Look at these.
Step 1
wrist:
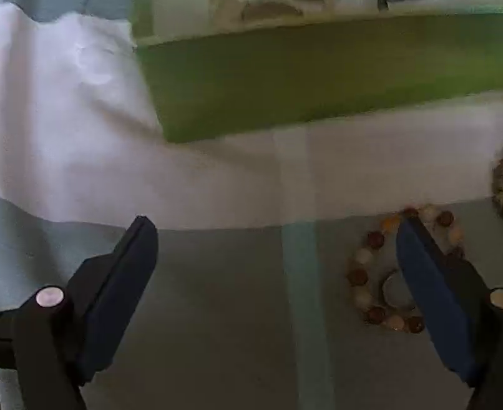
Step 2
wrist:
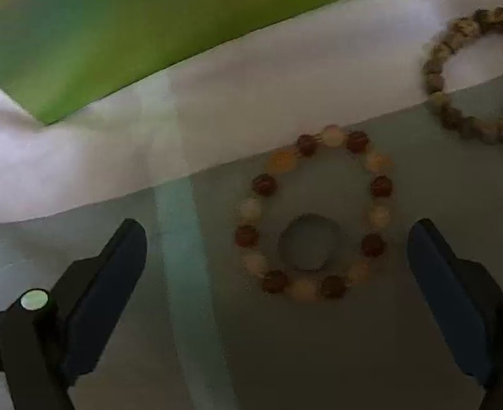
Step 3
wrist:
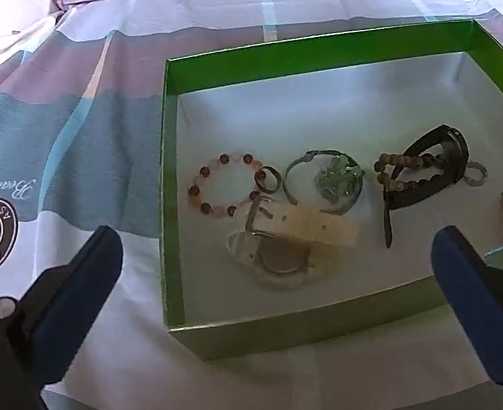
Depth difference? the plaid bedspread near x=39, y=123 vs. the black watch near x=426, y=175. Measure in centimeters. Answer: Depth difference is 7.6 cm.
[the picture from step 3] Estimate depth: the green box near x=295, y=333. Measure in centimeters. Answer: Looks like 18.5 cm.
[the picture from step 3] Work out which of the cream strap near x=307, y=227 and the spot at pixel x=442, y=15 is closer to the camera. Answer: The cream strap near x=307, y=227, by the look of it.
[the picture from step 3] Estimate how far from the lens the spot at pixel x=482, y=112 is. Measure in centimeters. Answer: Maybe 29.5 cm.
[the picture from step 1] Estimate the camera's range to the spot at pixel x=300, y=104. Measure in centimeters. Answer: The spot at pixel x=300, y=104 sits about 16.4 cm away.
